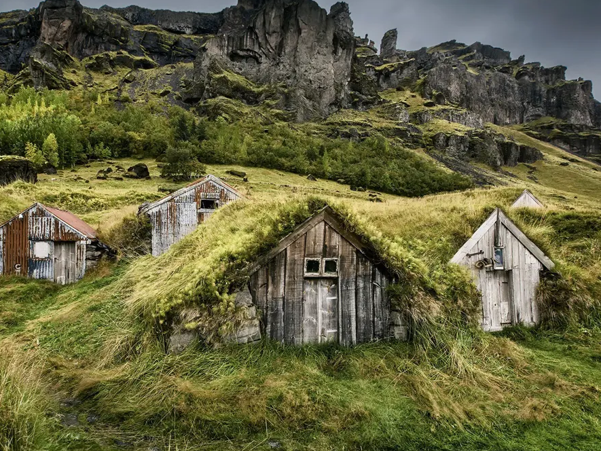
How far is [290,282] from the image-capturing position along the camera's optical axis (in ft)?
23.9

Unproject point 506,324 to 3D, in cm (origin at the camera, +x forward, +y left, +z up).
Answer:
(934, -538, -265)

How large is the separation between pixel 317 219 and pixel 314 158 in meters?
67.9

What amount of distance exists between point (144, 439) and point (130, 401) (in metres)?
0.98

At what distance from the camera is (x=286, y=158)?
222 ft

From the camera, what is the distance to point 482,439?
5209mm

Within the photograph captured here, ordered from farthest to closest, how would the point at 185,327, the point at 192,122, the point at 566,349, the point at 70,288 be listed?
1. the point at 192,122
2. the point at 70,288
3. the point at 566,349
4. the point at 185,327

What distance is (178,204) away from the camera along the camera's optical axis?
1850cm

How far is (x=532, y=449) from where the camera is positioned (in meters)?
5.08

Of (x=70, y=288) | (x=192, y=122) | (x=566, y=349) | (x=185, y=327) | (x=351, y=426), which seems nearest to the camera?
(x=351, y=426)

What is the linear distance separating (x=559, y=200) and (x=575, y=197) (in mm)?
14436

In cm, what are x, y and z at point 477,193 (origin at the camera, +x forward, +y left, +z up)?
(1513, -752, 138)

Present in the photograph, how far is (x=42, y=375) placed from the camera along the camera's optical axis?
5.72m

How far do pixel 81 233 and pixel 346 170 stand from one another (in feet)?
191

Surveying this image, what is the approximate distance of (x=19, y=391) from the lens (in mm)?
4478

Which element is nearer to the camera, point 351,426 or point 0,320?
point 351,426

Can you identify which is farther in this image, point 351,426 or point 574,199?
point 574,199

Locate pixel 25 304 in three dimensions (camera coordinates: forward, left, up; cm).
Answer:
(1070, 1016, -291)

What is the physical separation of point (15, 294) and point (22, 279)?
206 cm

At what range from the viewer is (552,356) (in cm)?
825

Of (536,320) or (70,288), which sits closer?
(536,320)

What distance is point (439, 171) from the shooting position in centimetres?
7997

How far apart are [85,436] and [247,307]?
11.1 ft
